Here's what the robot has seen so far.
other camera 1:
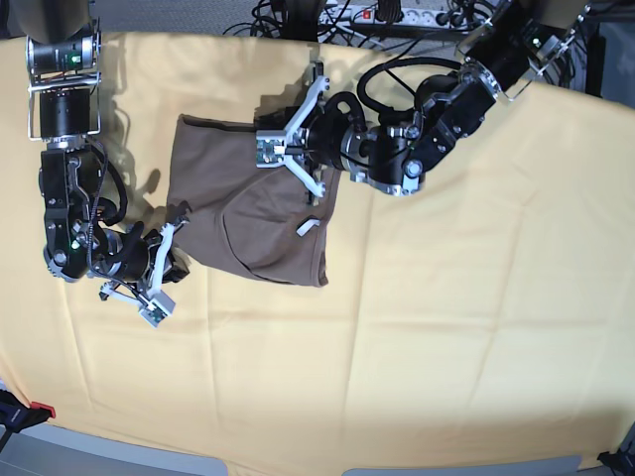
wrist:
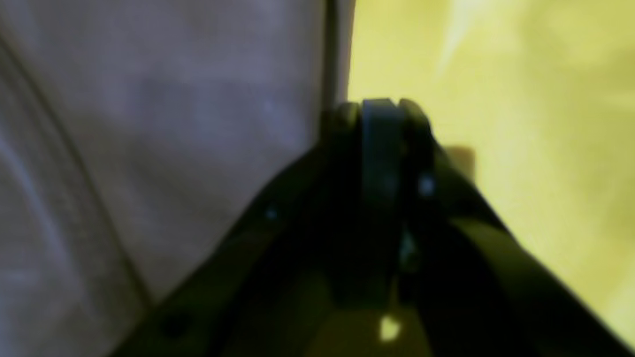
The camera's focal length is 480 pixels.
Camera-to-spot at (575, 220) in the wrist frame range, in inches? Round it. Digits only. 5
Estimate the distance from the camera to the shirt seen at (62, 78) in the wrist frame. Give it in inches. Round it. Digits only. 6
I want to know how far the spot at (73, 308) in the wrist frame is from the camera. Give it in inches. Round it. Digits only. 5
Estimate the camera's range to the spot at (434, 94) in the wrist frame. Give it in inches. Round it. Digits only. 6
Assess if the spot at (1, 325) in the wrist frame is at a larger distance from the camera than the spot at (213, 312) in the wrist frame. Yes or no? Yes
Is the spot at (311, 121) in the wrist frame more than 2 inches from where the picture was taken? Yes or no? Yes
